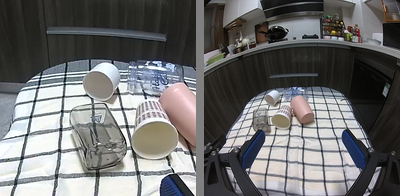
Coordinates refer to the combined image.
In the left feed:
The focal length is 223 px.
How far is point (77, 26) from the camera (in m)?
1.031
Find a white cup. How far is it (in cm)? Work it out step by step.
Position in the image: (101, 85)
Endpoints: (89, 96), (114, 65)
Size in the image = √((114 - 89)² + (96 - 65)²) = 40 px
Real size ≈ 8.6 cm
Depth = focal length · real size / size in the image = 223 · 8.6 / 40 = 47.9 cm
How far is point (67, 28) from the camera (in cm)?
104.7
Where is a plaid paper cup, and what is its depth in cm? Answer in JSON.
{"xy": [153, 130], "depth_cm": 31.4}
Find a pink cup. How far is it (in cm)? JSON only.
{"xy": [187, 113], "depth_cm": 34.3}
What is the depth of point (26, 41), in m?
1.135
